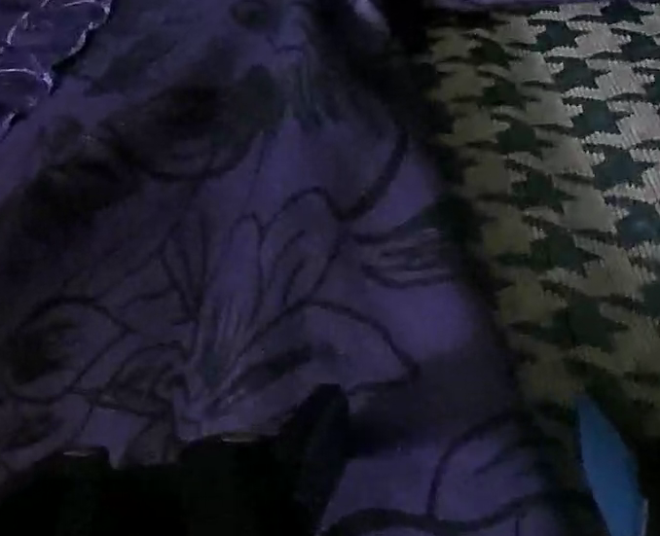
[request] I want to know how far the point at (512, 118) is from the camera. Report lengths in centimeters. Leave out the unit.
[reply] 21.6
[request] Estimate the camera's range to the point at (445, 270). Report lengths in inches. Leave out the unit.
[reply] 7.1
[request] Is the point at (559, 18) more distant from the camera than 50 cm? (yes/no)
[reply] No.
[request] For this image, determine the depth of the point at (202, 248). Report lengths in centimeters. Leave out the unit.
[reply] 23.3
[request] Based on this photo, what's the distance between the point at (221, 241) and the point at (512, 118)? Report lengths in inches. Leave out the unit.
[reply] 3.9
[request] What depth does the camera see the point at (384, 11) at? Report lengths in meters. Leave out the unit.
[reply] 0.245
